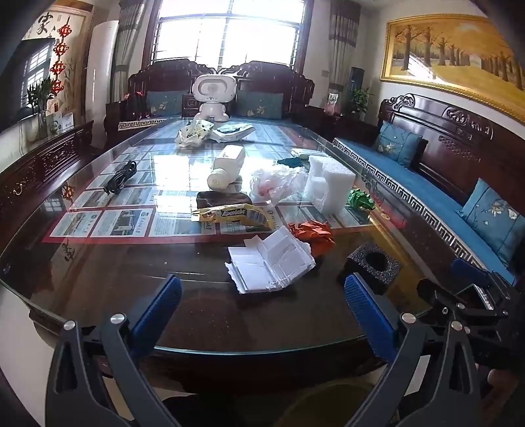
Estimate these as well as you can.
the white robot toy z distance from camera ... 39 in
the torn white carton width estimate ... 4 in
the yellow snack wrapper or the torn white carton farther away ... the yellow snack wrapper
